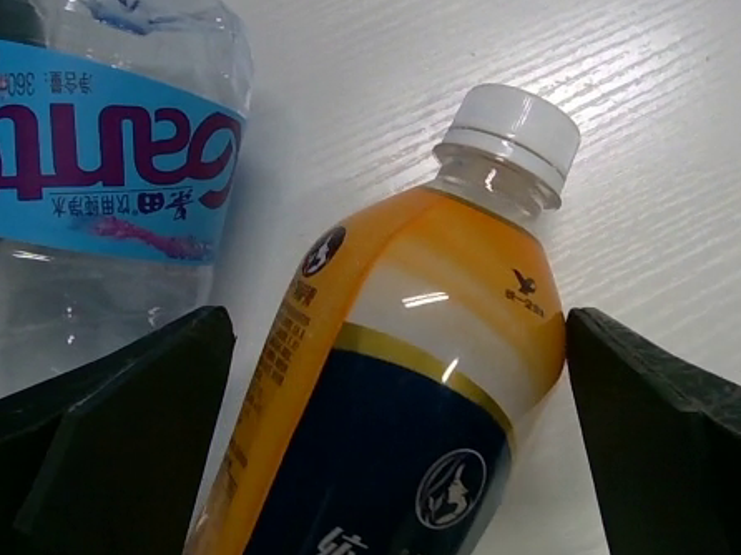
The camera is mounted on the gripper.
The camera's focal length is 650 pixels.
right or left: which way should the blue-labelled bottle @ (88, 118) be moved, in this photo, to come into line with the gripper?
right

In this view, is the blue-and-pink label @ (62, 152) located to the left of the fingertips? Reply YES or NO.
YES

